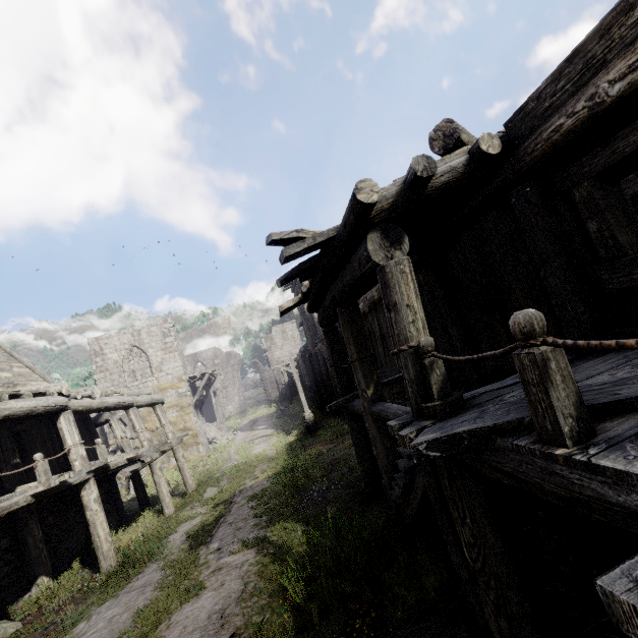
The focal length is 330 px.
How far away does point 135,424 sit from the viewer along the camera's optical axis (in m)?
13.7

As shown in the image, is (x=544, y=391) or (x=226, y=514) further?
(x=226, y=514)

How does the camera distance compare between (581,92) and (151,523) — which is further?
(151,523)

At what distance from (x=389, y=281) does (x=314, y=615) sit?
4.26 metres

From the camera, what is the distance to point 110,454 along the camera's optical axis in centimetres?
1664

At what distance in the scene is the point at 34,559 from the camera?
912cm

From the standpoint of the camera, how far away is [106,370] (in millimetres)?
24793

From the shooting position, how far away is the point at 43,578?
9.09 m

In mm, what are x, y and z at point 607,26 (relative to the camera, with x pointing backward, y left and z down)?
(-2970, -2653, -2681)

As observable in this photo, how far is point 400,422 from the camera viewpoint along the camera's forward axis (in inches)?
142

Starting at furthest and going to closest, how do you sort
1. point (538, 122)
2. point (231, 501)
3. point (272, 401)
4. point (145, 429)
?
point (272, 401)
point (145, 429)
point (231, 501)
point (538, 122)

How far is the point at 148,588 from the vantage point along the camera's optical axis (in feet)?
21.5

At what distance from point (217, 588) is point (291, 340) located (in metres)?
47.2

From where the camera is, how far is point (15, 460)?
9.70 m

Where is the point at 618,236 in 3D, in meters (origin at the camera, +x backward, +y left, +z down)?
(-3.34, -3.07, -0.85)

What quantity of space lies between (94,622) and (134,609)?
78cm

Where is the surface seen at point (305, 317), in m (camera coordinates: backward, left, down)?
(-26.55, 1.07, -0.10)

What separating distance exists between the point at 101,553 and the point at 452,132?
41.7 ft

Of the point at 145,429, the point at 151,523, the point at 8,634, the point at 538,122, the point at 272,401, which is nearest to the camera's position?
the point at 538,122

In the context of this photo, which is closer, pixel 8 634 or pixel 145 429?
pixel 8 634

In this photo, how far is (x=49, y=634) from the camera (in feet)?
21.2

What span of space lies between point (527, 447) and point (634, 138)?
10.1ft

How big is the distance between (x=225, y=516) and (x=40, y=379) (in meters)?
9.23
